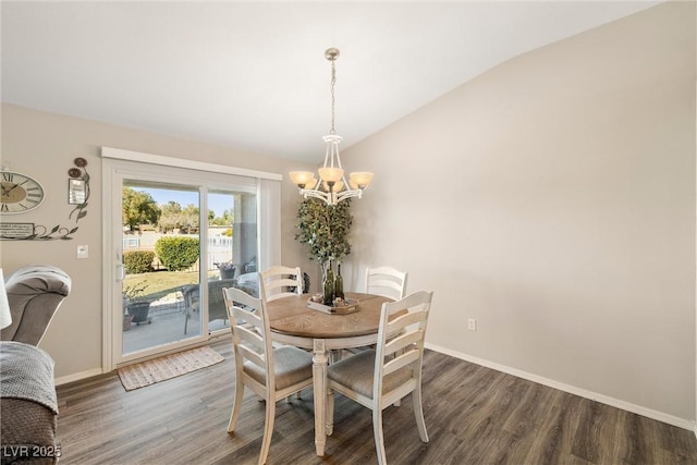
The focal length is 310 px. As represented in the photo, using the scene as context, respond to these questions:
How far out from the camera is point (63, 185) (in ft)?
8.58

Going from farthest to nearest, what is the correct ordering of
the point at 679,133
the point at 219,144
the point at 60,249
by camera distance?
the point at 219,144, the point at 60,249, the point at 679,133

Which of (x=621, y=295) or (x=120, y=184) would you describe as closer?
(x=621, y=295)

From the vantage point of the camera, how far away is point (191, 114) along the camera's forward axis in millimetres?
2963

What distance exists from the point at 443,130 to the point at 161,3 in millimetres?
2714

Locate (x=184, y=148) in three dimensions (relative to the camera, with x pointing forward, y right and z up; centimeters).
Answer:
(331, -178, 91)

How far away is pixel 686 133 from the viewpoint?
84.0 inches

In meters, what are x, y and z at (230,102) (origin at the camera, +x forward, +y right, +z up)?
(2.93, -1.14, 1.25)

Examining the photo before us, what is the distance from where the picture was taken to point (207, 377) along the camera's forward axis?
279cm

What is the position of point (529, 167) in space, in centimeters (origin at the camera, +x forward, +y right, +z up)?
(283, 168, 61)

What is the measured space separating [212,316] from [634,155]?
4336mm

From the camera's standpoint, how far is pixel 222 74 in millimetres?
2557

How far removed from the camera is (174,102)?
2.76 m

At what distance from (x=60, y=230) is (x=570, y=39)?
466cm

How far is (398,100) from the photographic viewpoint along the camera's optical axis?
3410 mm

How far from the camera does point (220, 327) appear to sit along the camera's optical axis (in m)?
3.73

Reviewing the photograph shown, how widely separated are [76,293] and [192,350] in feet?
4.02

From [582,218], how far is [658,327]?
36.7 inches

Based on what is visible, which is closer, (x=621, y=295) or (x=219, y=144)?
(x=621, y=295)

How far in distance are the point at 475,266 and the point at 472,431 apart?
5.12 ft

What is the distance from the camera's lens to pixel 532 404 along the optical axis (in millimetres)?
2418

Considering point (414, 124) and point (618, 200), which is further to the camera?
point (414, 124)

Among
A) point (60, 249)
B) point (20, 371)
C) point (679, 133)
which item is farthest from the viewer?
point (60, 249)
